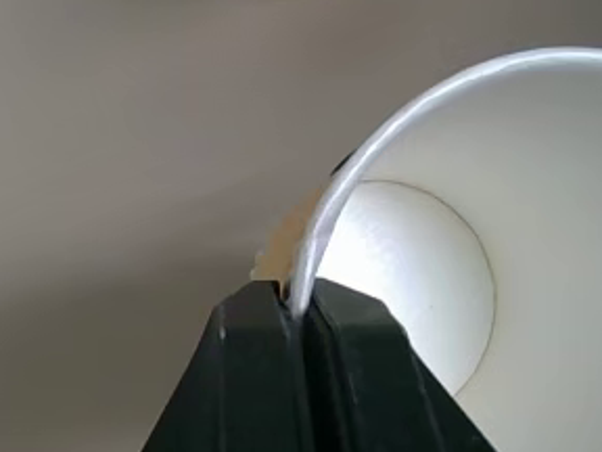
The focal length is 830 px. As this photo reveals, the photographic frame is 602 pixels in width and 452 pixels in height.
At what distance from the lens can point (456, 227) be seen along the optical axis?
0.166 metres

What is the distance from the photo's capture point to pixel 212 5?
377 mm

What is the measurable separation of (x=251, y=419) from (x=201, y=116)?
29.5 cm

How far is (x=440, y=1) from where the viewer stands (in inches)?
14.76

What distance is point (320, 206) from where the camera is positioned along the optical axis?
0.301ft

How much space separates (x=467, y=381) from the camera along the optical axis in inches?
6.76

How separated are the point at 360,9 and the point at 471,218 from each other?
0.762 feet

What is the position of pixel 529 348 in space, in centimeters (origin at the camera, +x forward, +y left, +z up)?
(16.1, -4.3, -2.3)

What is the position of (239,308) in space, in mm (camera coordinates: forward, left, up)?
(81, 6, -8)

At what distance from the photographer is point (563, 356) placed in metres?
0.154

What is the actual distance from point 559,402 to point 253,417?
3.87 inches

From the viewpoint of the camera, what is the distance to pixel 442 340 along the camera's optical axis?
0.169 m

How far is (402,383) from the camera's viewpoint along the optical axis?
0.235 feet

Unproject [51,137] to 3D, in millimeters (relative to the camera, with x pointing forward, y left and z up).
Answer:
(350, 109, 39)

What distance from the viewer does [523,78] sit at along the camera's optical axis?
0.096m
